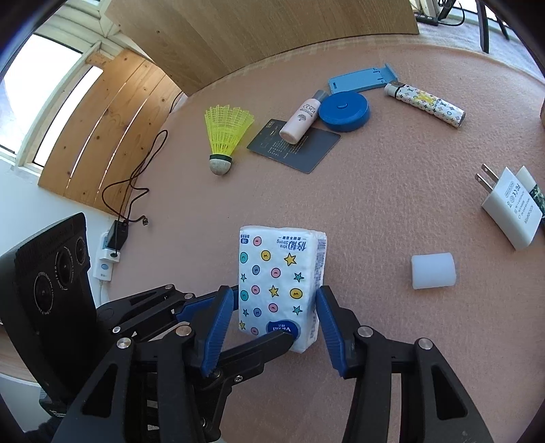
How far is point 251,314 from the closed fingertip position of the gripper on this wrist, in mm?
21

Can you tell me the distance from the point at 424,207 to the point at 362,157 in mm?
66

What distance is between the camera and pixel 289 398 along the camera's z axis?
0.134 metres

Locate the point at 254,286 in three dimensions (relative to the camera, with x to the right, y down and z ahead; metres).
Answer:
(-0.011, 0.031, 0.127)

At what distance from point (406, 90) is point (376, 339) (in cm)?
20.6

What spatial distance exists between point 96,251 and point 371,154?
0.599 metres

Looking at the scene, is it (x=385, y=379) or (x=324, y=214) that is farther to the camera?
(x=324, y=214)

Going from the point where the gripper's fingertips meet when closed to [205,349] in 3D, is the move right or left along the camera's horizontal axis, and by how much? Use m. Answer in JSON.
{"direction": "left", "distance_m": 0.028}

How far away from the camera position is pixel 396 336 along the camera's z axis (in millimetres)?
111

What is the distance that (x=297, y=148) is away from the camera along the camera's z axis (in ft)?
0.632

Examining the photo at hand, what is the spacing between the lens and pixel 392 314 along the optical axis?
117 millimetres

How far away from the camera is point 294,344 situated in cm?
11.7

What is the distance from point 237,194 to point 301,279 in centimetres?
14.0

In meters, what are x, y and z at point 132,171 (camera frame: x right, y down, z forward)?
(-0.373, -0.173, 0.445)

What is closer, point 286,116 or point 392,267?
point 392,267

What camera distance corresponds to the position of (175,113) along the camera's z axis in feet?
1.486

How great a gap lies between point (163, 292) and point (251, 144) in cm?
18.3

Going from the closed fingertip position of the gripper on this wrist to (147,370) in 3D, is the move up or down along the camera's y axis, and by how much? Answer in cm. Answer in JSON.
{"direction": "down", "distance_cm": 1.9}

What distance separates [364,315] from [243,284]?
0.278 feet

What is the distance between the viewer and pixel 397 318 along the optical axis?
11.4cm

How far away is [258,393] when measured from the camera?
149mm

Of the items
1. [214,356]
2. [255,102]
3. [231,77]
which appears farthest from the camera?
[231,77]

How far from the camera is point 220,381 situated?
3.14 inches

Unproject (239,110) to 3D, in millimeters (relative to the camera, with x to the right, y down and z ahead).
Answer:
(-39, -144, 206)

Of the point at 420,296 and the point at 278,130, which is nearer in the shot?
the point at 420,296

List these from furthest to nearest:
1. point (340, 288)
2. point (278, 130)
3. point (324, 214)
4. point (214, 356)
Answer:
point (278, 130) → point (324, 214) → point (340, 288) → point (214, 356)

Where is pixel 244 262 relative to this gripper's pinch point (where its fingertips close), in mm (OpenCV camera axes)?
(-20, -20, 2)
